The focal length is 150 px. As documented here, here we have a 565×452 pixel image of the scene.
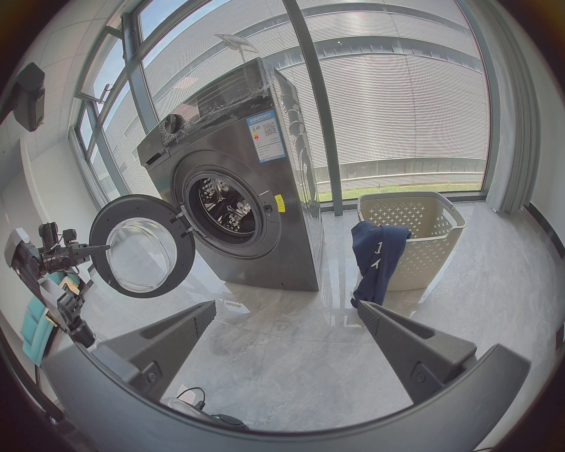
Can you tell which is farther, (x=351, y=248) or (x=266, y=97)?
(x=351, y=248)

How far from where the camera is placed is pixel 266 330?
22.66 inches

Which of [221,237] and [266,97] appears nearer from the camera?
[266,97]

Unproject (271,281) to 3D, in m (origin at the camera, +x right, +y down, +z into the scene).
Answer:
(-0.055, 0.259, 0.688)

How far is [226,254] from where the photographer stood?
650mm

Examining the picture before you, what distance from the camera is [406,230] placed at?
0.363 m

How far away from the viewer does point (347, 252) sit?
807 millimetres

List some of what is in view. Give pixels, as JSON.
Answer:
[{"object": "laundry basket", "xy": [426, 253]}]

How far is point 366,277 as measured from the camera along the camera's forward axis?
44.6 centimetres

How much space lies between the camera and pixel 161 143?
14.58 inches

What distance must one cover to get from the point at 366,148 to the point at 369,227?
76.3 cm

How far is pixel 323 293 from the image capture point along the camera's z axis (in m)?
0.652

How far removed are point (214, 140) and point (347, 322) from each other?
76.1 centimetres

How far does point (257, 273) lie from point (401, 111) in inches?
50.56

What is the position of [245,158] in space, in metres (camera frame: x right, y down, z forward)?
(-0.095, -0.168, 0.357)

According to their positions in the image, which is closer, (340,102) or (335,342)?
(335,342)

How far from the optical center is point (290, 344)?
50.4 centimetres

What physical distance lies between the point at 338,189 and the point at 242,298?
2.945 ft
